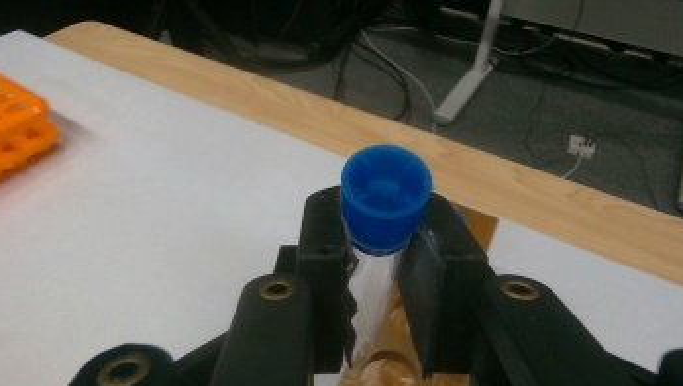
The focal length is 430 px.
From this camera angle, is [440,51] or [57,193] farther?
[440,51]

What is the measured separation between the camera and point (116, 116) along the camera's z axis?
0.424 m

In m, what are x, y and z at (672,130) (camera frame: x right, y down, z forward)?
(1.119, -0.212, 1.467)

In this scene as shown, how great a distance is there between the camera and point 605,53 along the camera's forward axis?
1.808 meters

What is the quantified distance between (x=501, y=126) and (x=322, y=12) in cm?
75.1

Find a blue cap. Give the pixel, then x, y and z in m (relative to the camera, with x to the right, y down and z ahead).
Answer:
[387,196], at (0.009, 0.001, 0.084)

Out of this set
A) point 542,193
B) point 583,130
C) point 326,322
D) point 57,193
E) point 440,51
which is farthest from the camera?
point 440,51

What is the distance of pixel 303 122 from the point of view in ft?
1.494

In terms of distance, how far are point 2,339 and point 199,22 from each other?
147.0cm

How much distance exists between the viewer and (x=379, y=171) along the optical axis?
0.083 metres

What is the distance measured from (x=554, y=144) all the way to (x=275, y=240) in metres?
1.335

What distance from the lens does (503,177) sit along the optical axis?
15.86 inches

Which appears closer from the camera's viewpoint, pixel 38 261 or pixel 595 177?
pixel 38 261

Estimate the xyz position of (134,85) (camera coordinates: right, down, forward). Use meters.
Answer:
(-0.228, -0.119, 0.464)

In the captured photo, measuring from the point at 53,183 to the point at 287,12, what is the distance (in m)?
1.333

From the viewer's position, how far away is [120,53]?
0.551 meters

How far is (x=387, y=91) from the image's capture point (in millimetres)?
1615

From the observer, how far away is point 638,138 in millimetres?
1437

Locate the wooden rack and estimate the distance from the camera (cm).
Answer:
[387, 379], 16.6 cm
